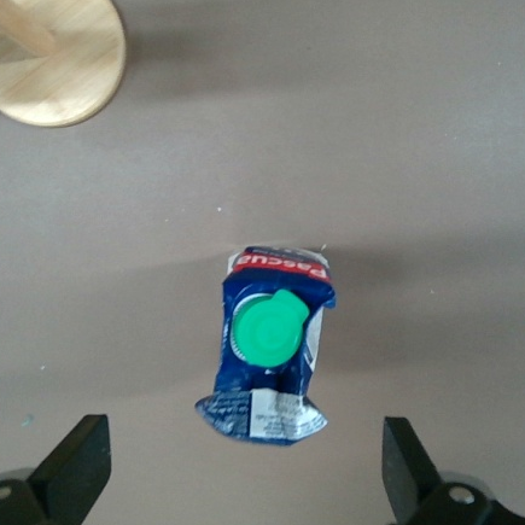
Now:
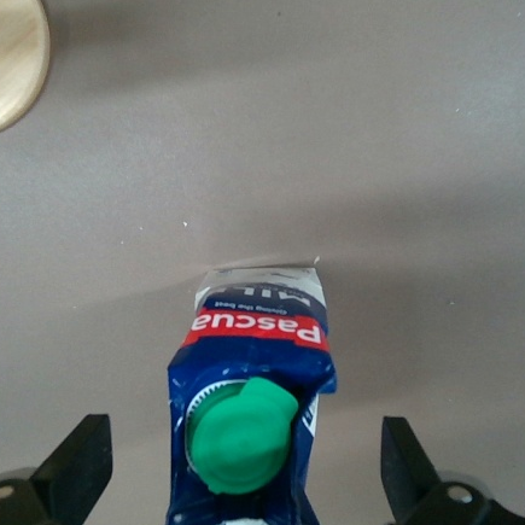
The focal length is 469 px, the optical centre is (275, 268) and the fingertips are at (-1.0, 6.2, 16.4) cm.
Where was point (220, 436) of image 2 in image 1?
[255, 327]
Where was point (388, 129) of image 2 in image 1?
[388, 145]
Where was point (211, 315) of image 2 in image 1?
[251, 256]
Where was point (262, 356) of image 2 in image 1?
[286, 281]
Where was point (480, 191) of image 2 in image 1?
[461, 201]
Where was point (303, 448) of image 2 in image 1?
[309, 347]
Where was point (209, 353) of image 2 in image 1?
[250, 276]
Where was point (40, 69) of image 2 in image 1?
[116, 77]
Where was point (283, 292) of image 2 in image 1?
[299, 252]
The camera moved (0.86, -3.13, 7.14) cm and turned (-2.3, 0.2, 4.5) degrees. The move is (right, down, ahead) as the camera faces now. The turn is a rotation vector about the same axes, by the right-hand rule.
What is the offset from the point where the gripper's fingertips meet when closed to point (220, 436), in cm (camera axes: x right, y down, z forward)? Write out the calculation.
In image 1: (255, 327)
Lens distortion: small
Corrected for the turn = (255, 327) rotated by (2.3, -0.2, -4.5) degrees = (257, 309)
Disparity in y = 309 - 436 = -127 px
Pixels from centre = 309 - 268 = 41 px
Depth = (focal length * move down - pixels from centre * move ahead) / disparity = (469 * (-3.13) - 41 * 7.14) / (-127) = (-1467.97 - 292.74) / (-127) = -1760.71 / (-127) = 13.9 cm
Right of the camera = (x - centre x) * depth / focal length = (220 - 275) * 13.9 / 469 = -1.6 cm
Down from the camera = (y - centre y) * depth / focal length = (436 - 268) * 13.9 / 469 = 5.0 cm
Offset = (right, down, depth) - fingertips = (-1.6, 5.0, 13.9) - (-1.0, 6.2, 16.4) = (-0.6, -1.2, -2.5) cm
Between the fingers? maybe
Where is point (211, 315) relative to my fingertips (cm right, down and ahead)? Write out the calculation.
In image 1: (251, 256)
Lens distortion: small
Corrected for the turn = (251, 256) rotated by (2.3, -0.2, -4.5) degrees = (248, 239)
Disparity in y = 239 - 315 = -76 px
Pixels from centre = 239 - 268 = -29 px
Depth = (focal length * move down - pixels from centre * move ahead) / disparity = (469 * (-3.13) - (-29) * 7.14) / (-76) = (-1467.97 - (-207.06)) / (-76) = -1260.91 / (-76) = 16.6 cm
Right of the camera = (x - centre x) * depth / focal length = (211 - 275) * 16.6 / 469 = -2.3 cm
Down from the camera = (y - centre y) * depth / focal length = (315 - 268) * 16.6 / 469 = 1.7 cm
Offset = (right, down, depth) - fingertips = (-2.3, 1.7, 16.6) - (-1.0, 6.2, 16.4) = (-1.3, -4.5, 0.2) cm
Between the fingers? no
